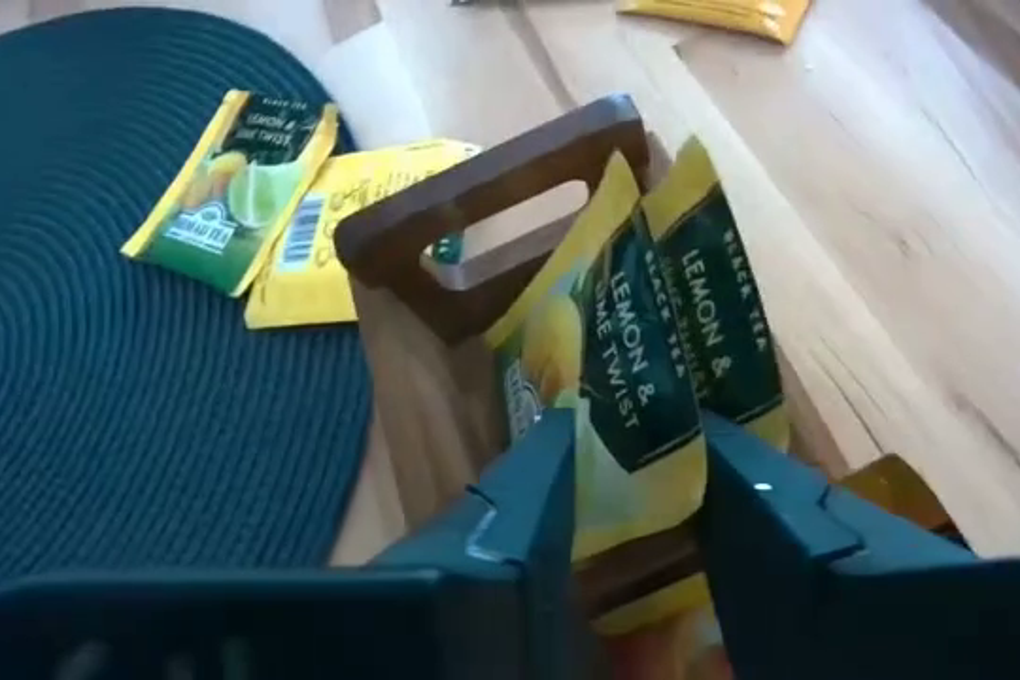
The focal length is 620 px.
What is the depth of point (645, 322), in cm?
10.2
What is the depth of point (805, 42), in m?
0.200
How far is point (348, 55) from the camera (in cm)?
24.5
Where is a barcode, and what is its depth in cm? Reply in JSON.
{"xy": [303, 229], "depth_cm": 20.3}
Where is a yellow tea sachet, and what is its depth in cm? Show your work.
Pixel: (204, 235)
Edge pixels: (180, 273), (294, 102)
Size in the image = sqrt((294 - 180)**2 + (273 - 102)**2) = 206 px
Real size ~ 7.6 cm
Depth = focal length * real size / size in the image = 620 * 7.6 / 206 = 22.9 cm
